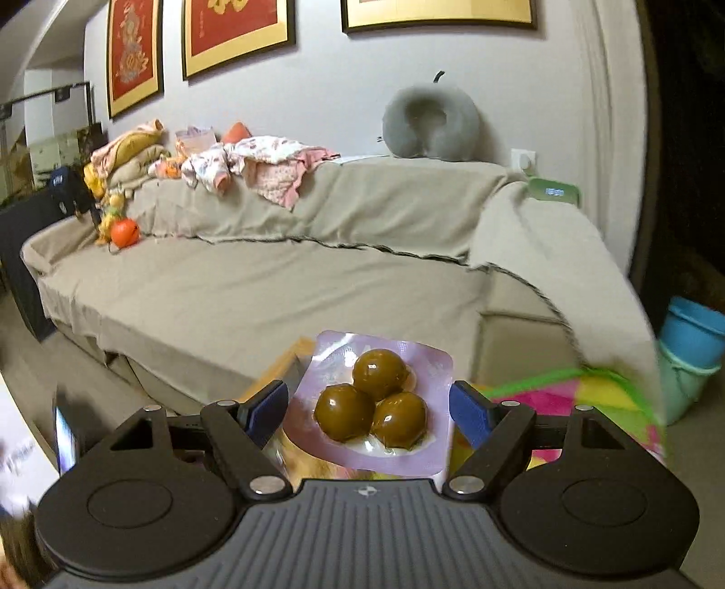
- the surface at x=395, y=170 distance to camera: 0.954 m
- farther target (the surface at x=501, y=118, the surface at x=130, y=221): the surface at x=130, y=221
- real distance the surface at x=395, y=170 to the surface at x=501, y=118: 0.422 m
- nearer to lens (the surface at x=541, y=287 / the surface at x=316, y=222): the surface at x=541, y=287
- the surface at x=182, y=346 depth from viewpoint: 0.694 m
